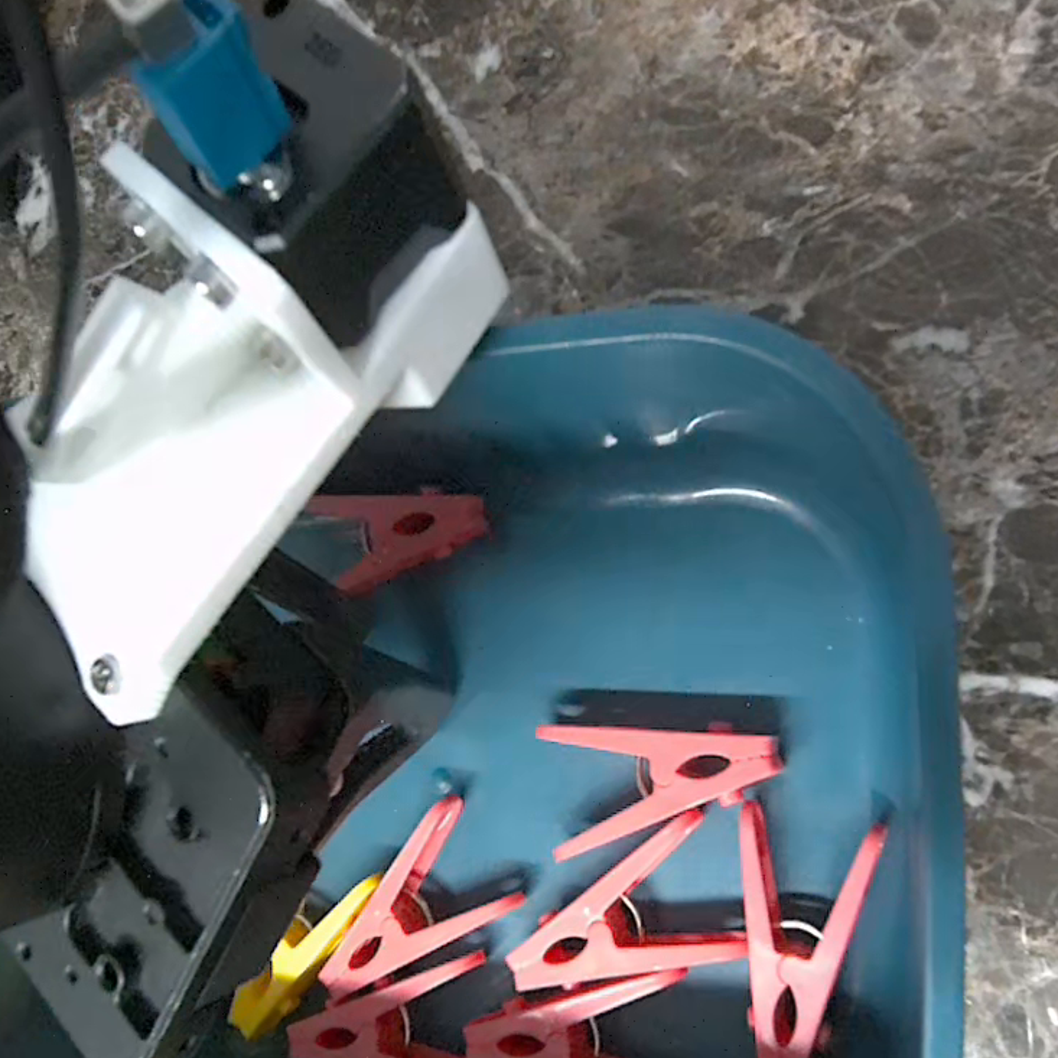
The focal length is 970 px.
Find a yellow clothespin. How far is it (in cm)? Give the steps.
Pixel: (259, 1021)
Opposite edges: (241, 1033), (353, 888)
Size in the image = √((353 − 241)² + (1033 − 888)²) = 183 px
Actual size ≈ 4.8 cm
Depth = focal length × actual size / size in the image = 970 × 4.8 / 183 = 25.4 cm
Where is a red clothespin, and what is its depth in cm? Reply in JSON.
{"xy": [539, 1044], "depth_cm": 22.8}
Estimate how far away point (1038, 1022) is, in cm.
20.0
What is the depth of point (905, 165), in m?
0.218
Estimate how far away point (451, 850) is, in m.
0.248
